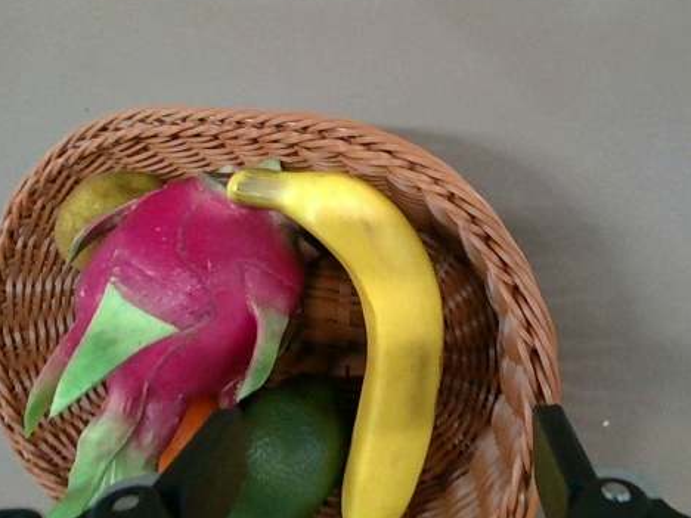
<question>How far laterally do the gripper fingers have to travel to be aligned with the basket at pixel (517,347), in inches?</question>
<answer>right 1.9</answer>
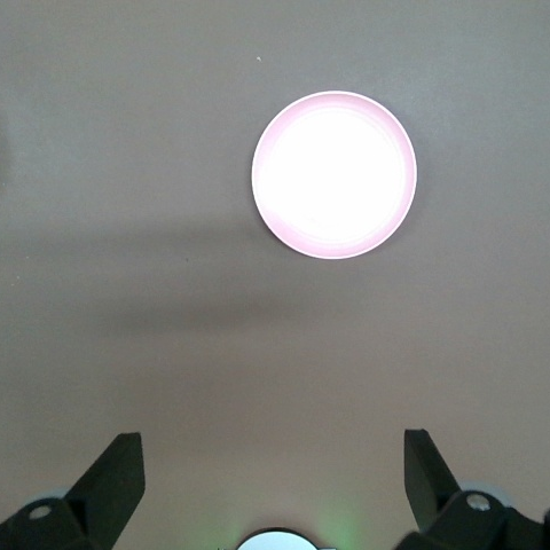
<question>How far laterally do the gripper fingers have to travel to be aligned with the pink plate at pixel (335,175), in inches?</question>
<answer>right 2.1</answer>
